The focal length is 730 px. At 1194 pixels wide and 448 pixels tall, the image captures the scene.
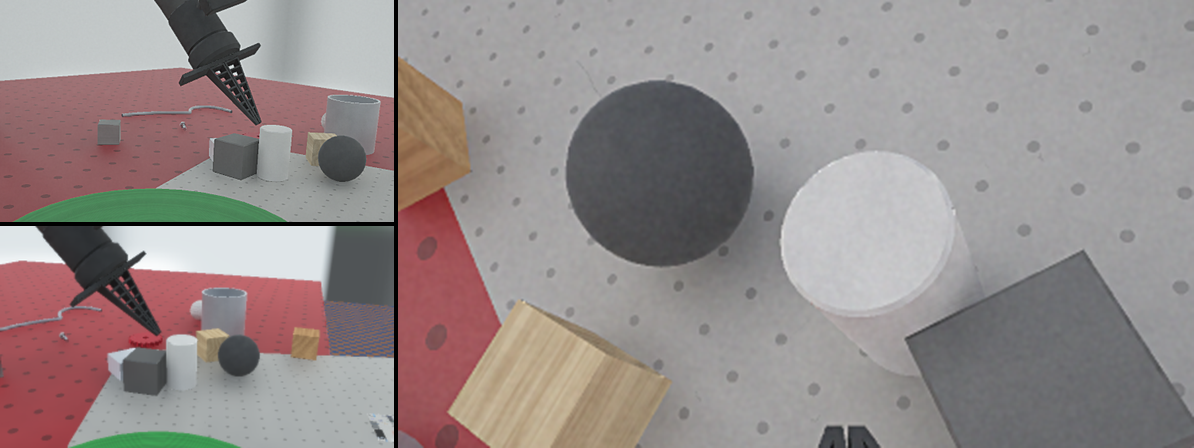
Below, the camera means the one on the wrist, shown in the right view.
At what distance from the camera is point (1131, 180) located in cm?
20.5

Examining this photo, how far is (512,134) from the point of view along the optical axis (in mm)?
297

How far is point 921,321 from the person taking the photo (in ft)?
0.527

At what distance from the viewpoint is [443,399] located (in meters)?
0.257

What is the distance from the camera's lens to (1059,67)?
0.741 feet

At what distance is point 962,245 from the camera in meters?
0.162

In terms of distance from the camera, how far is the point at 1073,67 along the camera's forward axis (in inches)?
8.83
